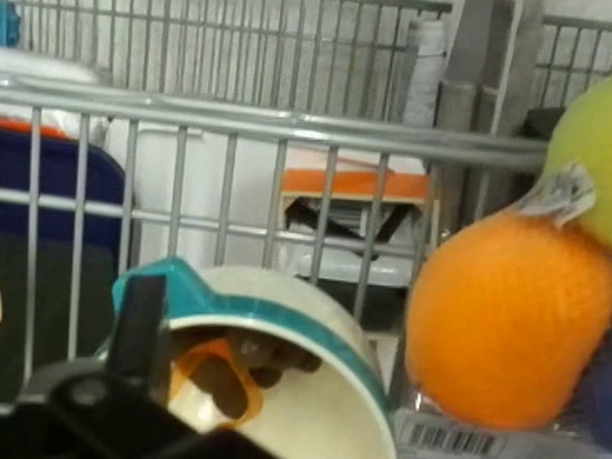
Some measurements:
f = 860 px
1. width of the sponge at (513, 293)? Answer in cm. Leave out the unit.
6.4
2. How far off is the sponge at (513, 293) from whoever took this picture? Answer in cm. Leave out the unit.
29.1
